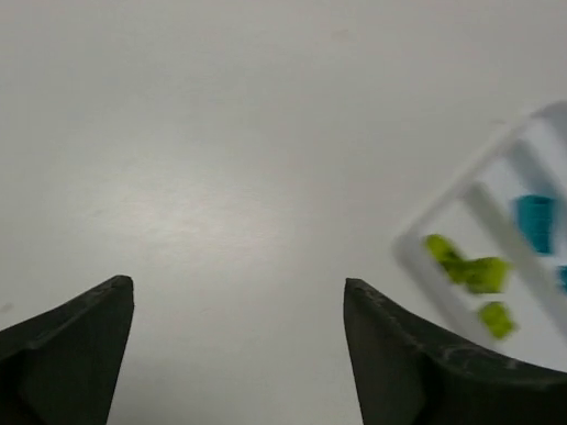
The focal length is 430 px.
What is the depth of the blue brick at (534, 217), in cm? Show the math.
Real size ≈ 5.8 cm
Opposite edges: (534, 196), (534, 248)
Size in the image = 248 − 196 = 52 px
Depth = focal length × real size ÷ size in the image = 430 × 5.8 ÷ 52 = 48.0 cm
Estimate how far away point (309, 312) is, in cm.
39.8
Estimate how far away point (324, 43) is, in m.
0.442
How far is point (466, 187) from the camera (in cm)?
43.6
